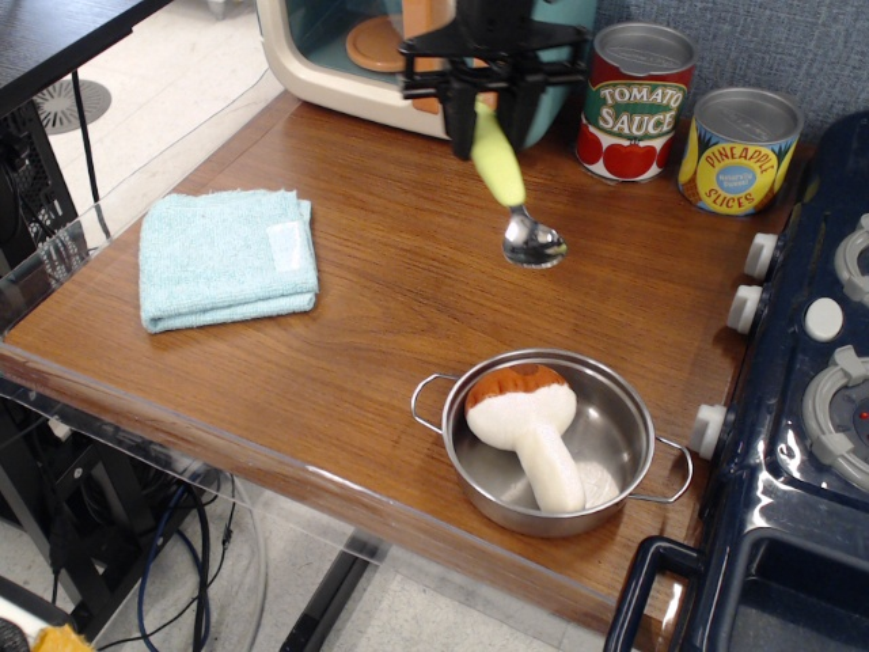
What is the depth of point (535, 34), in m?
0.439
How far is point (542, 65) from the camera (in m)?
0.445
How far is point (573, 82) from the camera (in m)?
0.461
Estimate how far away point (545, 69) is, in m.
0.444
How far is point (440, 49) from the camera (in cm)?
42.2
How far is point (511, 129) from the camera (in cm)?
46.9
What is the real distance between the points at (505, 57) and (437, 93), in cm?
4.1
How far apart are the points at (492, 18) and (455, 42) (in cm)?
2.5
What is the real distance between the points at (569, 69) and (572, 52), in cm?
1.0
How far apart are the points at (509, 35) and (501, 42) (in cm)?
0.5
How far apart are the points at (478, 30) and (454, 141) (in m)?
0.065
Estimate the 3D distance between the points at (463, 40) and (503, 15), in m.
0.027
